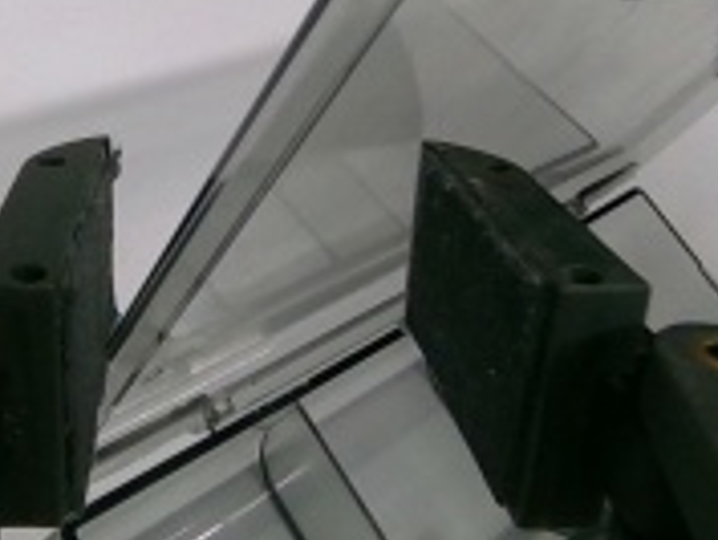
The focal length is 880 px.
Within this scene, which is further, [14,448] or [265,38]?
[265,38]

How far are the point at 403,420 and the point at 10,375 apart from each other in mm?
155

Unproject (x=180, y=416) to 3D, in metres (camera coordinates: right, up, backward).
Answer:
(-0.028, -0.023, -0.138)

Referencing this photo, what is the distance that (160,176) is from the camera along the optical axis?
217 millimetres

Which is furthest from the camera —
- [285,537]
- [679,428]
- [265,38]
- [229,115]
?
[265,38]

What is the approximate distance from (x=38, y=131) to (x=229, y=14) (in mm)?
83

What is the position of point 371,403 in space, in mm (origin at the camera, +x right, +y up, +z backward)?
(2, -32, -219)

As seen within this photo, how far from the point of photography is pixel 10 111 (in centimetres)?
20.1

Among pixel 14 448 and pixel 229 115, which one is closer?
pixel 14 448

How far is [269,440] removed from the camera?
192 millimetres

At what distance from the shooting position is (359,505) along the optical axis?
0.176m

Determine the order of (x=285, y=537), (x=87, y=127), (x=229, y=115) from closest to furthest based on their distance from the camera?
(x=285, y=537) < (x=87, y=127) < (x=229, y=115)

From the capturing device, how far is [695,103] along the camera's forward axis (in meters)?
0.222

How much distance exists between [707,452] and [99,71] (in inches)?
7.53

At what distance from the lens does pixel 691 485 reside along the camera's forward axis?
0.230 feet

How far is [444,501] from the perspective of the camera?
217mm

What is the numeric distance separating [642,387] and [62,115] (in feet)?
0.552

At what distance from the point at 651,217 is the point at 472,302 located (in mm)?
166

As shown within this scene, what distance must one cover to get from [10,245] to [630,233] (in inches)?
7.84

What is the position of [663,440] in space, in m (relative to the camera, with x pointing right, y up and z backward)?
(0.023, -0.013, -0.075)

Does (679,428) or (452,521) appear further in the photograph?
(452,521)

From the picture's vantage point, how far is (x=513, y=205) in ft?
0.308

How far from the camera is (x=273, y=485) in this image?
0.193 meters
